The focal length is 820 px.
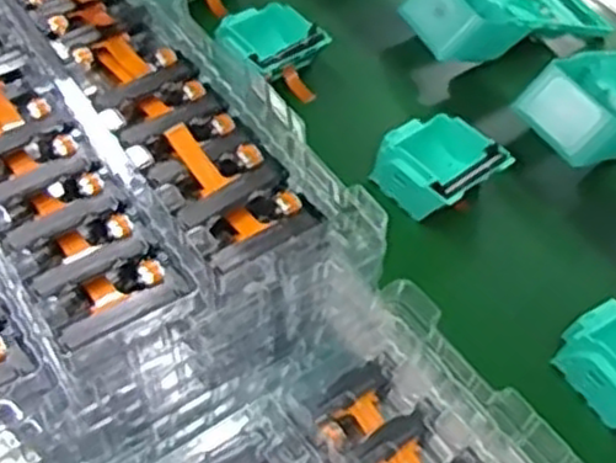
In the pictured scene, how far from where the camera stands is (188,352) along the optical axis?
0.399 metres

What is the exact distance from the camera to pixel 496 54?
0.733 metres

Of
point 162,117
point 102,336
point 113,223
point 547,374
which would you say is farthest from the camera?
point 547,374

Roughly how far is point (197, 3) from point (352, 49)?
151mm

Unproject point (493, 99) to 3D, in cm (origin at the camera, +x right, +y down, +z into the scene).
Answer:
(16.0, -11.5, 73.0)

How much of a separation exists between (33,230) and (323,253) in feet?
0.496

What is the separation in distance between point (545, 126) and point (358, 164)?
14.6cm

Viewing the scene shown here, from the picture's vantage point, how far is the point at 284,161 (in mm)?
449

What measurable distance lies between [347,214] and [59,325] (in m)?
0.166

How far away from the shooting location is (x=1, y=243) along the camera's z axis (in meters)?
0.403

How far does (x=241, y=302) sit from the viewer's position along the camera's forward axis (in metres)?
0.405

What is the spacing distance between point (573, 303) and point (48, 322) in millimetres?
368

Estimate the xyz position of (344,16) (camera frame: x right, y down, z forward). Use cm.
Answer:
(3.3, -19.8, 76.3)

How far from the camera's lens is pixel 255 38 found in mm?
681

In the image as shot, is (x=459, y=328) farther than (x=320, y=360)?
Yes

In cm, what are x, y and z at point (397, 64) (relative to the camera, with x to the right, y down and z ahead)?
(7.8, -14.8, 73.5)

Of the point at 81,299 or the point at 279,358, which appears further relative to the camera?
the point at 279,358

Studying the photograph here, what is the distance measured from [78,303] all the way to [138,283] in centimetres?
3.1

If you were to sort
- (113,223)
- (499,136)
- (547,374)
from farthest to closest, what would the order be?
(499,136) → (547,374) → (113,223)

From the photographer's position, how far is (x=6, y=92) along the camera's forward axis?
480 millimetres

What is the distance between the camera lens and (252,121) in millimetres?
467

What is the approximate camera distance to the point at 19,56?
1.594 feet

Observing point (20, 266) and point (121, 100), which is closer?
point (20, 266)
